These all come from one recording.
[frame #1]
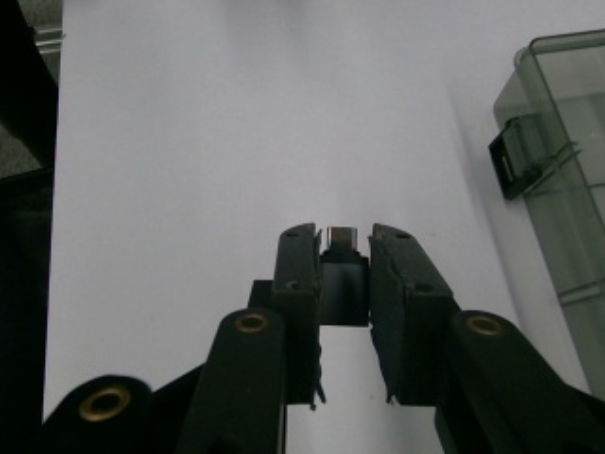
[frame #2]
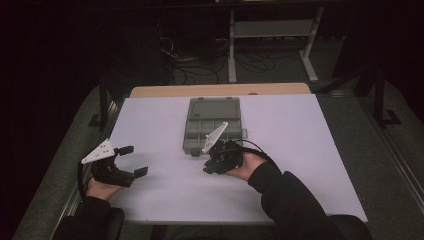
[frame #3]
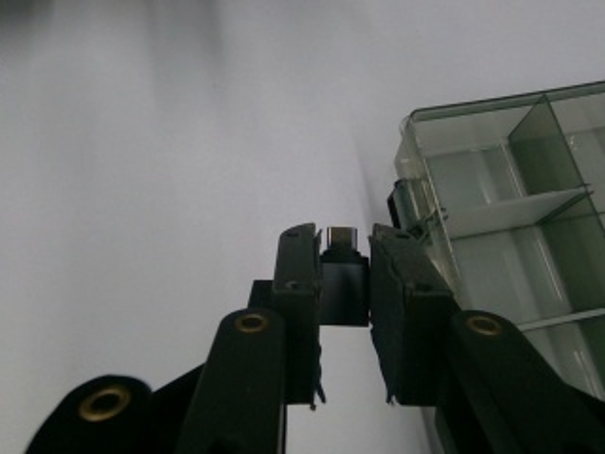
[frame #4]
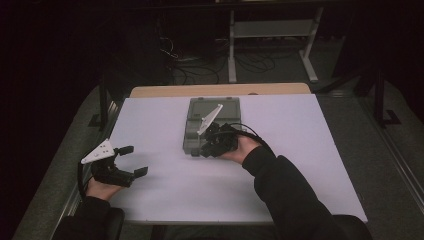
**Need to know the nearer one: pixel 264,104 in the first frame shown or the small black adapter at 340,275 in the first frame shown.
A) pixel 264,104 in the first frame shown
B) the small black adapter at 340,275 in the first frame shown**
B

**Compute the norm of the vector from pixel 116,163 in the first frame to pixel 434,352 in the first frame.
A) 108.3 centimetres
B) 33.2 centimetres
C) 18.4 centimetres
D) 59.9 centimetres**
C

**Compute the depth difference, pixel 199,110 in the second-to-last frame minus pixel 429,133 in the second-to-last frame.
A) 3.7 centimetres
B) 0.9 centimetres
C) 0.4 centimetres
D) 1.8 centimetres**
A

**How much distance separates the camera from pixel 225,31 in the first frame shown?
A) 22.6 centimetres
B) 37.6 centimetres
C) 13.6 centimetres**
A

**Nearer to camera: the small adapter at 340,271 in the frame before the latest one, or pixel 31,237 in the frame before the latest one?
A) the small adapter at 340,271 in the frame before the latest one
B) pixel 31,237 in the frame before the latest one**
A

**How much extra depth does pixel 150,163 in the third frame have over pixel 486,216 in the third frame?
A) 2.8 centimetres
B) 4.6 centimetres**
B

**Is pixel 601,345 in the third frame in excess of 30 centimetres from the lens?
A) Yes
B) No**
B

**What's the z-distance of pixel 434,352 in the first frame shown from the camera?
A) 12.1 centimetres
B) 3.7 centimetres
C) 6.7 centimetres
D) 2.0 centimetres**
C

